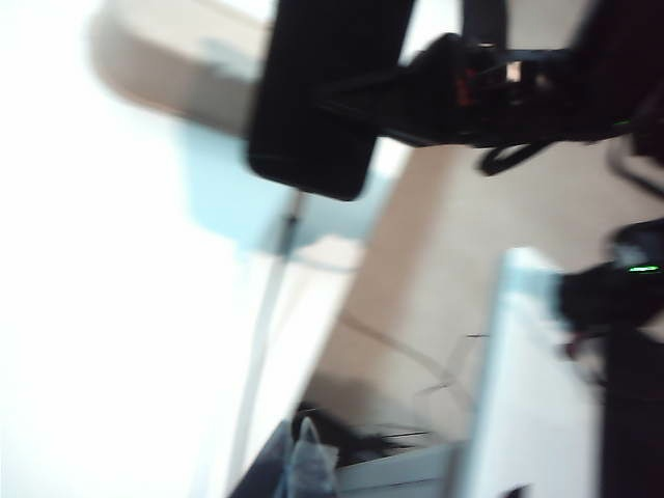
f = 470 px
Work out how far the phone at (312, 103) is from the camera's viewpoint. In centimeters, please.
27.7 cm
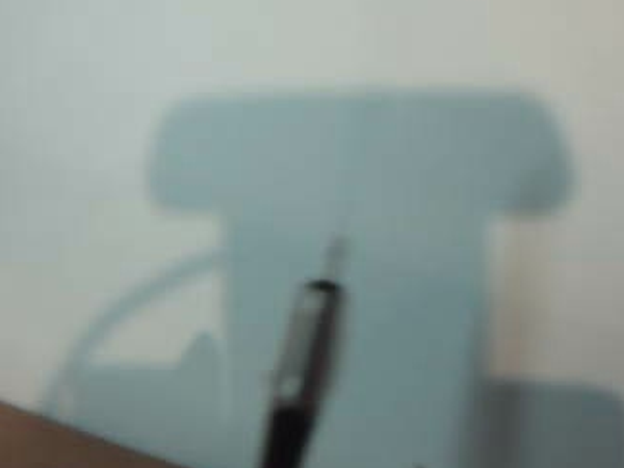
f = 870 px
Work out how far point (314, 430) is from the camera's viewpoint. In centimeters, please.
19.4 cm
